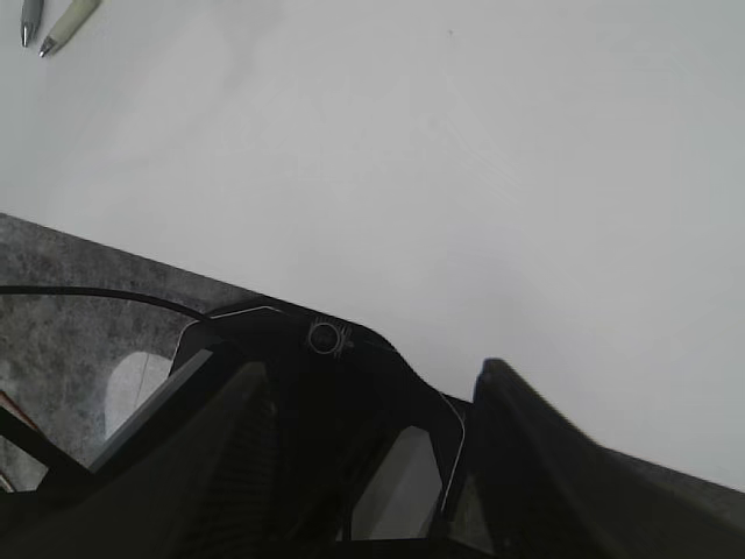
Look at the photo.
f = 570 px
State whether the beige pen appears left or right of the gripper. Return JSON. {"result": "left"}
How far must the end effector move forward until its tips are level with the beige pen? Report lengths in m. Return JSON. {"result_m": 0.337}
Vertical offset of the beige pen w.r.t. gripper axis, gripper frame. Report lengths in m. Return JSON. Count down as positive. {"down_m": -0.052}
